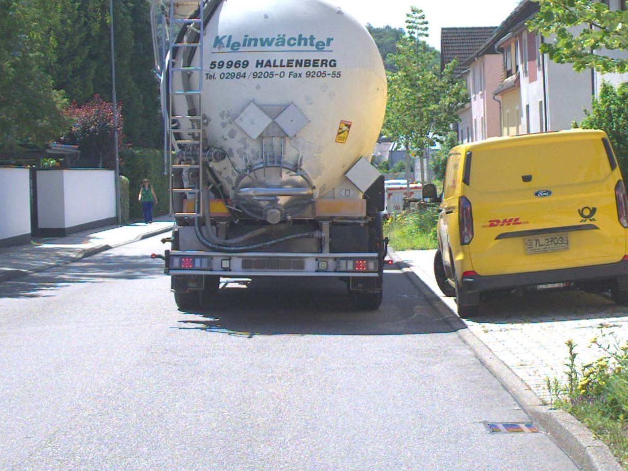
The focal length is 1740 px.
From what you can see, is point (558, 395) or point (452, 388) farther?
point (452, 388)

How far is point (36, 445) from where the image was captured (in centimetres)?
1020

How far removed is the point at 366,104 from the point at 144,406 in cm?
732

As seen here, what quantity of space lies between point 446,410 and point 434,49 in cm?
2836

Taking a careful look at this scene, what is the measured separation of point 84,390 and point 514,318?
7.14m

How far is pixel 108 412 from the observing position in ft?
38.2

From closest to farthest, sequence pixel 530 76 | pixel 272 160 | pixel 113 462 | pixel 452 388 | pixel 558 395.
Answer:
pixel 113 462 < pixel 558 395 < pixel 452 388 < pixel 272 160 < pixel 530 76

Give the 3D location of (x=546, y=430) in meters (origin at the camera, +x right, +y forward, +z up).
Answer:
(1.45, 10.88, -1.21)

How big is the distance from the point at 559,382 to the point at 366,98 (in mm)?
6238

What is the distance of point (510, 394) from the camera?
12.7 metres

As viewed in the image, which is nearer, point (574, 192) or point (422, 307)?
point (574, 192)

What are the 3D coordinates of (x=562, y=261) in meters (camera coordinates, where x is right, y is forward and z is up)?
(2.63, 18.41, -0.27)

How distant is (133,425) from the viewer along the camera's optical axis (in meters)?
11.1

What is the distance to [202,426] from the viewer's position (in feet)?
36.2

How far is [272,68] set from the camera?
60.1 ft

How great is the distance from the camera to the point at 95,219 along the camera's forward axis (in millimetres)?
51178

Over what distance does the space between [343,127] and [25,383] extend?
6.15 m

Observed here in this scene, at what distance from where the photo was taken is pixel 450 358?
15.5m

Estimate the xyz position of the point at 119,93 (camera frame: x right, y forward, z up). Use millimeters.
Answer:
(-7840, 70116, 5707)

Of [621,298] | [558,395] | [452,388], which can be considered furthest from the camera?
[621,298]

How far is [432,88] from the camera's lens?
39.4m

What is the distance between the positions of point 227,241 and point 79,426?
25.5 ft

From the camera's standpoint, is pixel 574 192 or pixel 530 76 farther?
pixel 530 76
